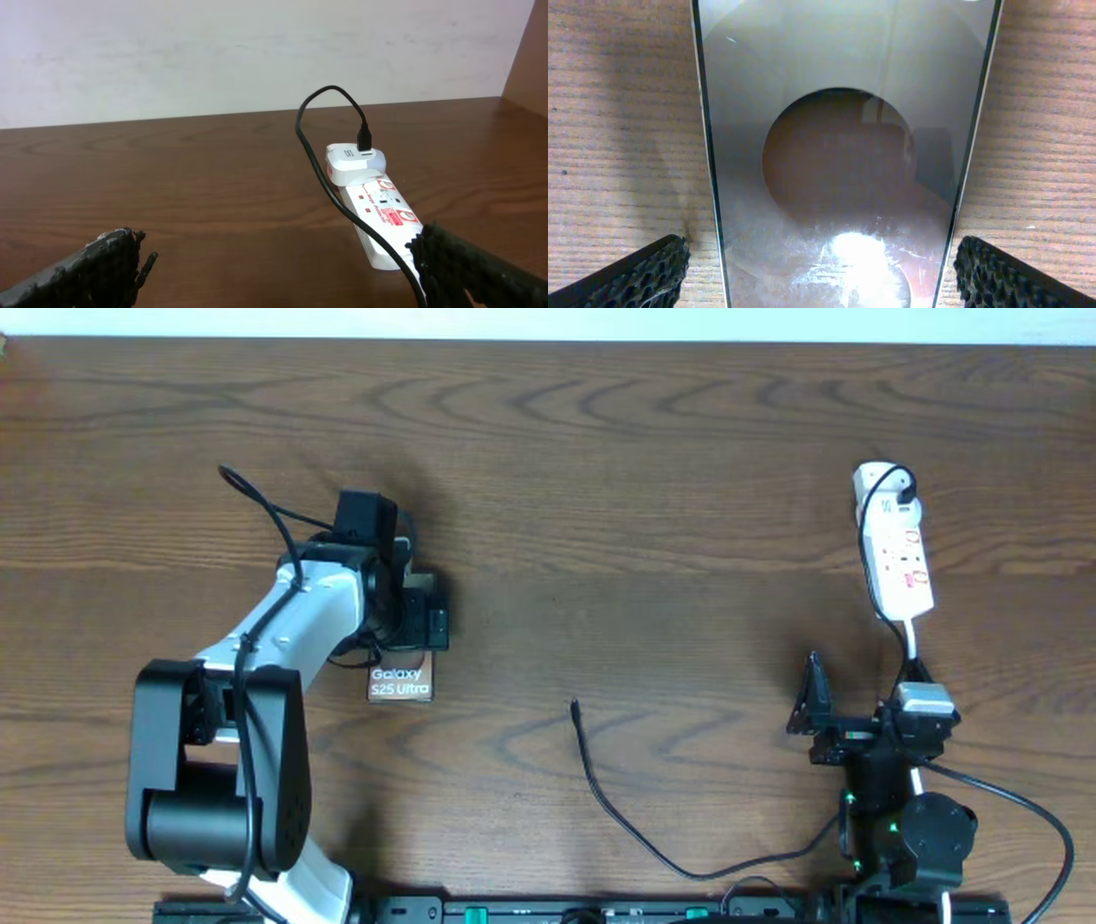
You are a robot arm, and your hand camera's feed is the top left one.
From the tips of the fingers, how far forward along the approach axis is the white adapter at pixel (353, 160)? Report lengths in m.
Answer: 0.228
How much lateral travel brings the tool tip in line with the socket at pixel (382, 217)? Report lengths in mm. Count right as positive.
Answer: 114
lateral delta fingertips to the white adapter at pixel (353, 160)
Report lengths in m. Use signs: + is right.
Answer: 0.097
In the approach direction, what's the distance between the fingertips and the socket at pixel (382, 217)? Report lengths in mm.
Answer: 163
